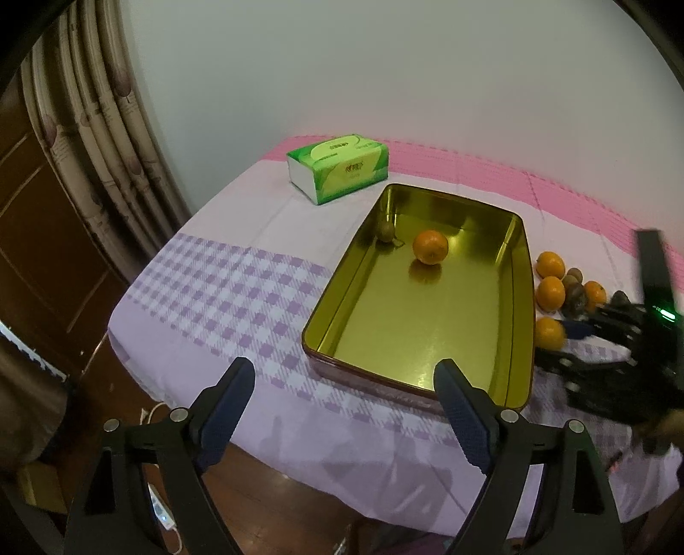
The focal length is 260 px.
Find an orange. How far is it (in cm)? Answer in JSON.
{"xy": [431, 245], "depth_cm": 25.6}
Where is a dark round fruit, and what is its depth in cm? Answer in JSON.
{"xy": [568, 307], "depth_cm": 21.0}
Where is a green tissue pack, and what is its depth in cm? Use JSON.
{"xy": [338, 166], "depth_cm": 33.9}
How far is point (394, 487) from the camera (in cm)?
15.3
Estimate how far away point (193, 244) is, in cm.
34.5
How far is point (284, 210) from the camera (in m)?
0.37
